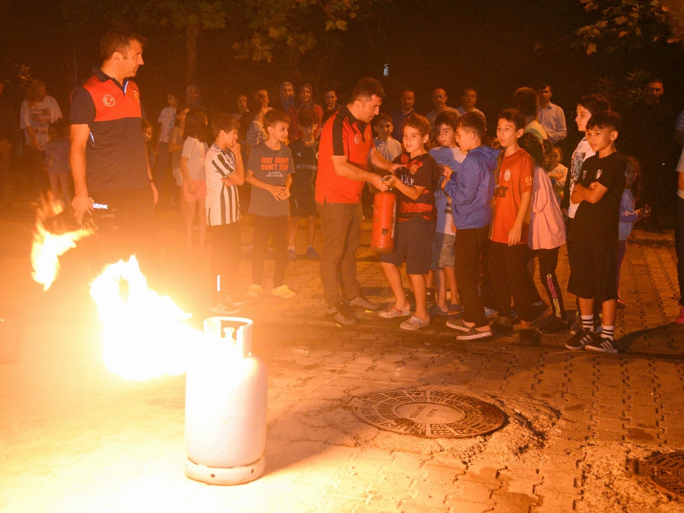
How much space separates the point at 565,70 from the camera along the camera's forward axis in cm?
2094

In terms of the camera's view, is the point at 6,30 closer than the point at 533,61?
No

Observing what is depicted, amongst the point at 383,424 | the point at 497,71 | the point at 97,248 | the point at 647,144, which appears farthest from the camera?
the point at 497,71

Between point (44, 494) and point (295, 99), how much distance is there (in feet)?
43.1

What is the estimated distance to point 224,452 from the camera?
4284mm

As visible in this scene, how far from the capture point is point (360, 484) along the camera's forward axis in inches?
172

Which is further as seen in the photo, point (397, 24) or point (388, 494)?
point (397, 24)

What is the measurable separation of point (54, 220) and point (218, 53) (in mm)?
15032

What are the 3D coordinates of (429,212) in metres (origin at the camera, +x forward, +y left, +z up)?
(7.82, -0.84, 0.42)

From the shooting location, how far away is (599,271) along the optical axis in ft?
23.5

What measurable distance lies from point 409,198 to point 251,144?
281 cm

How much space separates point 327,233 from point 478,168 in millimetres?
1627

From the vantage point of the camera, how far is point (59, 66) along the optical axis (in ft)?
87.5

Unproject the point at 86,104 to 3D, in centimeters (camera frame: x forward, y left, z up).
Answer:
(636, 200, 119)

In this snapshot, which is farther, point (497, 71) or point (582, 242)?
point (497, 71)

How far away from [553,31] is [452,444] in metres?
16.8

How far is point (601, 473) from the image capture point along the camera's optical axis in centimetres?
460

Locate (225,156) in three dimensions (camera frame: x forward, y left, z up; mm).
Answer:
(8645, 1240, 1067)

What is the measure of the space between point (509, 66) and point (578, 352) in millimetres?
16226

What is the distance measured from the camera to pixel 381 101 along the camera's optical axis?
7.88 metres

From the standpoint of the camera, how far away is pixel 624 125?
15.5m

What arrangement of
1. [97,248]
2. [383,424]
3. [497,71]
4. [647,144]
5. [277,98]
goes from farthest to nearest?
[497,71], [277,98], [647,144], [97,248], [383,424]

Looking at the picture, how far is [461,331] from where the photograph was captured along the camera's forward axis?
7772 millimetres
